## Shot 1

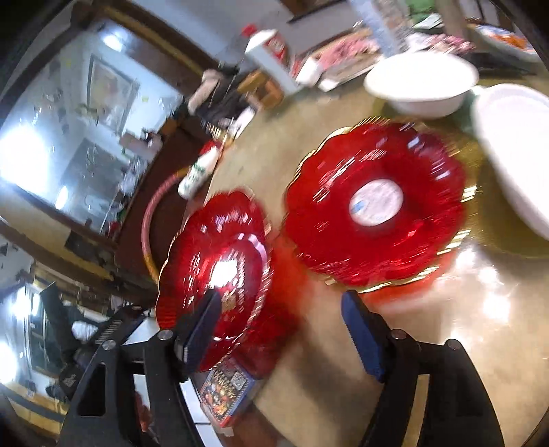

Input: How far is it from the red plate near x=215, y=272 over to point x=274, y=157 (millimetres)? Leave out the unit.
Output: 218
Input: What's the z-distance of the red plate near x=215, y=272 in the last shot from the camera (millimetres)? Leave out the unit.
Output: 258
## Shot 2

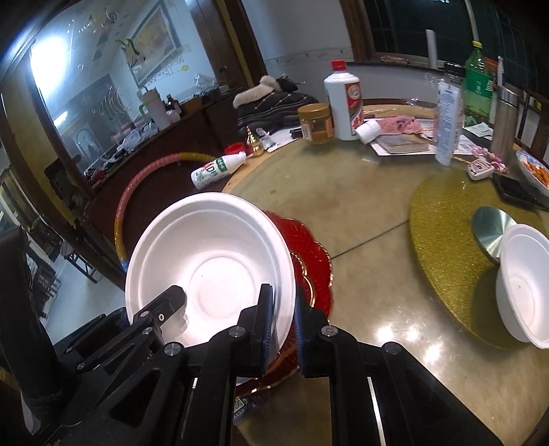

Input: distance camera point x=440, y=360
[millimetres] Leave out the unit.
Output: 147
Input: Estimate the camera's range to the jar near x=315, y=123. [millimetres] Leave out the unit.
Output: 396
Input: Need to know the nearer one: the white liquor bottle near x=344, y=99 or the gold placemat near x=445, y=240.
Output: gold placemat
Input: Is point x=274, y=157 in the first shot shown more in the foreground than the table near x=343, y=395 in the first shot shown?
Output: no
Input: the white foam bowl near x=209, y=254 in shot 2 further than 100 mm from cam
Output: yes
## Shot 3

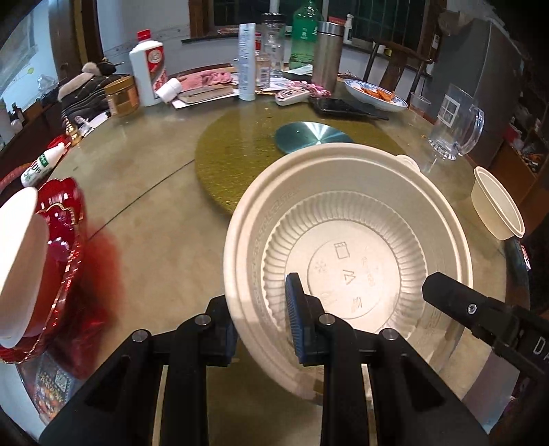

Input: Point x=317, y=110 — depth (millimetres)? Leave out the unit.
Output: 343
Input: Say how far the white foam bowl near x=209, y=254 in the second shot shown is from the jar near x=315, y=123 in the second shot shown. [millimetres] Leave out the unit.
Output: 364
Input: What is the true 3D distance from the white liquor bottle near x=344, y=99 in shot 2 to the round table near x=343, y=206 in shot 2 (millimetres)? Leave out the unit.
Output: 233
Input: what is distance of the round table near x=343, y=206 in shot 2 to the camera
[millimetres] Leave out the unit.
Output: 328
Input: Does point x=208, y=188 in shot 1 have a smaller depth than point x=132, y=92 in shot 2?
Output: yes
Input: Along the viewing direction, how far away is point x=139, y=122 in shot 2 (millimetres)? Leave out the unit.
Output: 894
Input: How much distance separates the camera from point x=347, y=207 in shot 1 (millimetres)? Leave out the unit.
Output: 182
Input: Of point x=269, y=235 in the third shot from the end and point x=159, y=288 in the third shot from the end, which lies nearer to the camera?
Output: point x=269, y=235 in the third shot from the end
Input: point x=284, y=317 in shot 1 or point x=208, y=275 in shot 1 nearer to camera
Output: point x=284, y=317 in shot 1
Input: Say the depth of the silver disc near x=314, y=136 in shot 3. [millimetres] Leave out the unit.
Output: 278
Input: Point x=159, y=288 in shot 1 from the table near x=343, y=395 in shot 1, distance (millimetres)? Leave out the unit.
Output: 260
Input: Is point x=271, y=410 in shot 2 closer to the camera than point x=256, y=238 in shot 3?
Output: no
